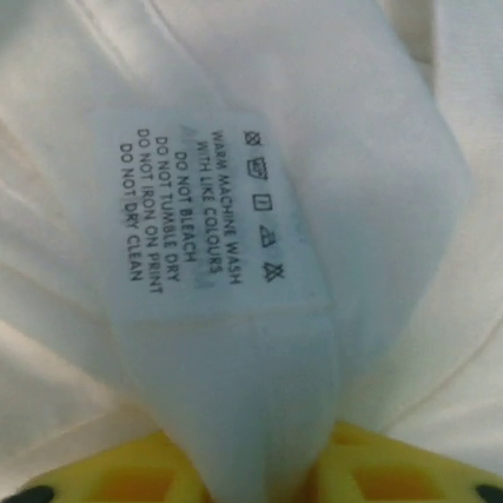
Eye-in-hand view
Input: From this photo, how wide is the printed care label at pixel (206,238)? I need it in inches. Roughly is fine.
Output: Approximately 1 inch.
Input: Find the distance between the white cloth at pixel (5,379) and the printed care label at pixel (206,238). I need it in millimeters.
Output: Approximately 39 millimeters.
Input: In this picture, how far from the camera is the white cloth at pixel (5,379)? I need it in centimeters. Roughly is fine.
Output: Approximately 7 centimeters.
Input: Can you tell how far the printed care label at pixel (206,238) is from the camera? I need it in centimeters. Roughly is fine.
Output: Approximately 6 centimeters.
